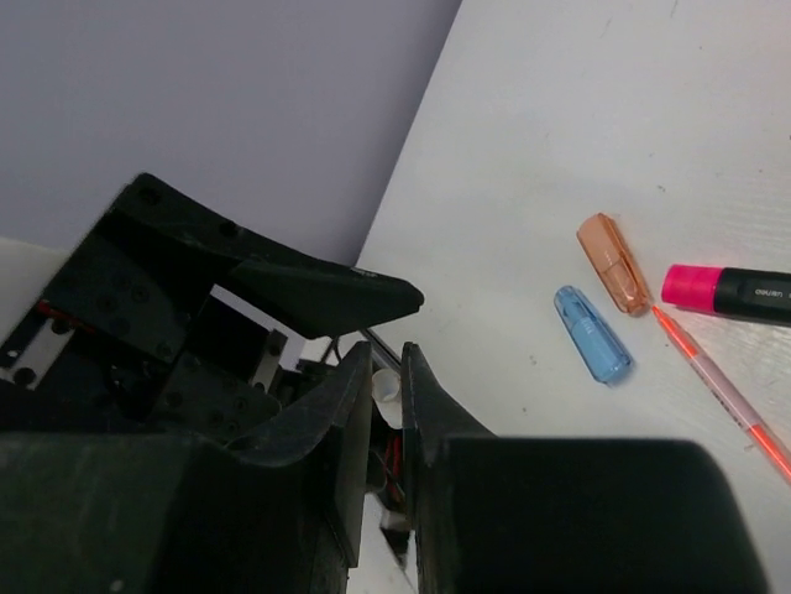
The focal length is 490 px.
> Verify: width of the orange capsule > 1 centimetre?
yes
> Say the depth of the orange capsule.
approx. 35.6 centimetres
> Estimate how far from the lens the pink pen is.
approx. 25.7 centimetres
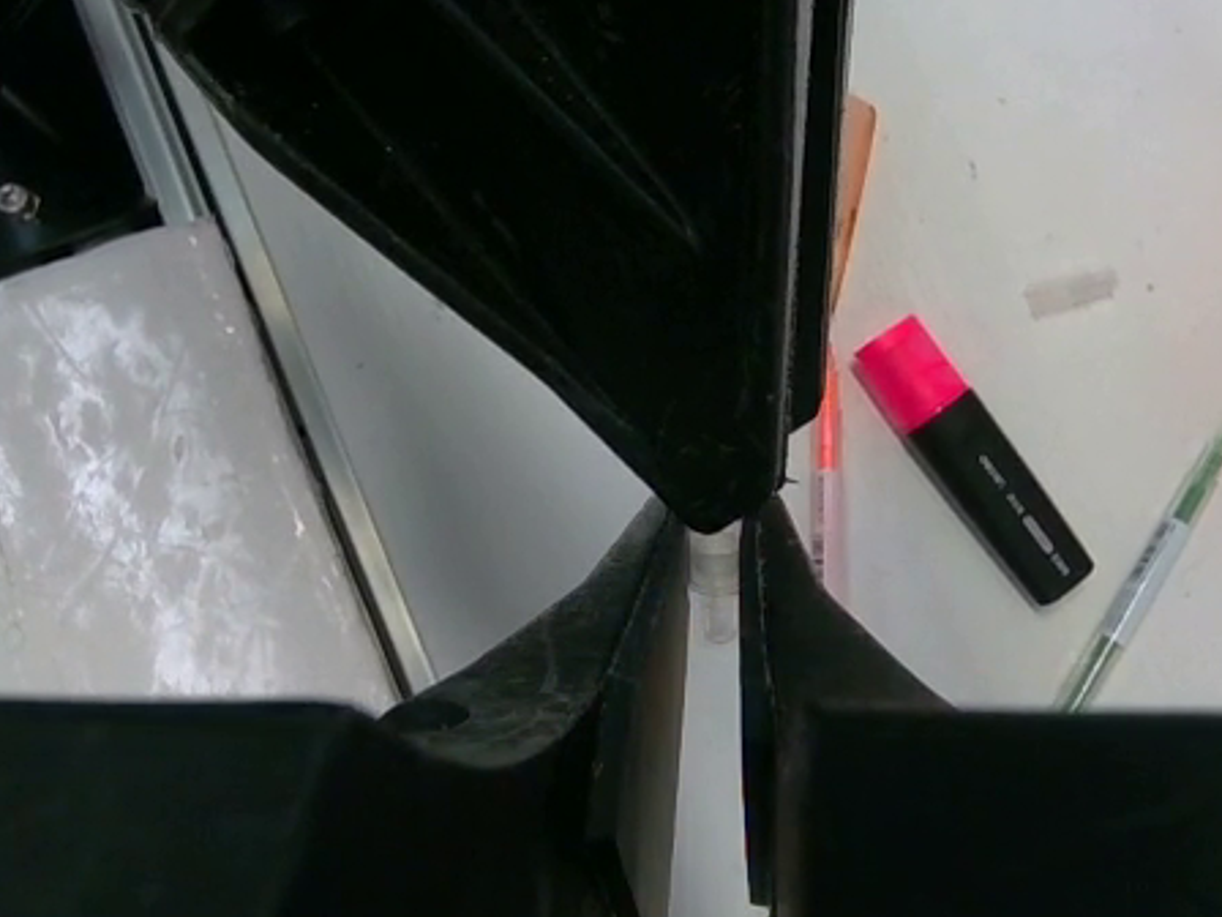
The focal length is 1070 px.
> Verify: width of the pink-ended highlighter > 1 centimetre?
yes
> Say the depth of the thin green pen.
approx. 36.3 centimetres
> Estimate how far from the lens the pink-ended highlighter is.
approx. 35.2 centimetres
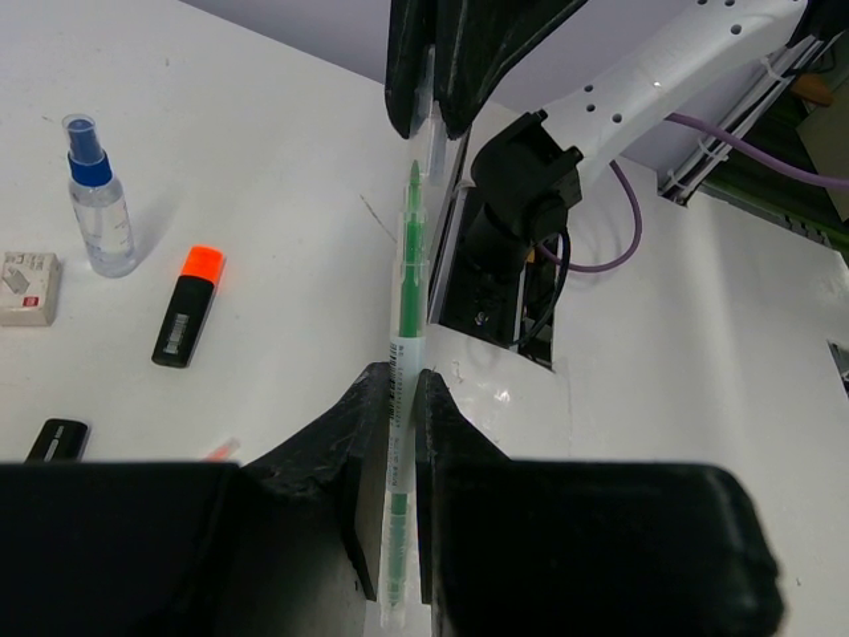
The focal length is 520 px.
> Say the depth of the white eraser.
approx. 36.3 centimetres
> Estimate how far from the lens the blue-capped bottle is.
approx. 33.3 centimetres
